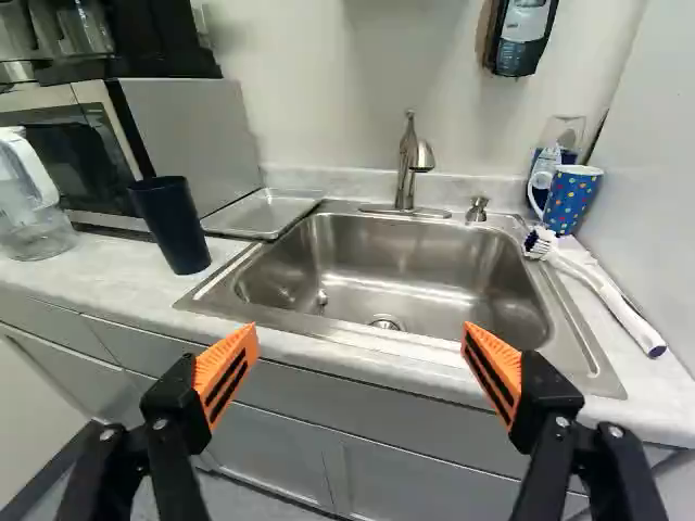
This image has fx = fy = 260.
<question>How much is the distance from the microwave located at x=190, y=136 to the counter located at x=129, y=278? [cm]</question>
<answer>Just about 34.1 centimeters.</answer>
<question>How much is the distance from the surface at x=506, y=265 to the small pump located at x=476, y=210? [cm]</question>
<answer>Just about 17.4 centimeters.</answer>
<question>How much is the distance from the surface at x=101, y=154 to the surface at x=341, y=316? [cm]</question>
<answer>Just about 62.2 centimeters.</answer>
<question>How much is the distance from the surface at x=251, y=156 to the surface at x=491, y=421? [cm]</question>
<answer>Just about 87.7 centimeters.</answer>
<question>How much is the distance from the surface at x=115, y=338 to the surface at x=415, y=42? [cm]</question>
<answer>Just about 90.9 centimeters.</answer>
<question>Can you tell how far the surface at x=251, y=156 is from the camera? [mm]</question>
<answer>Somewhere near 799 millimeters.</answer>
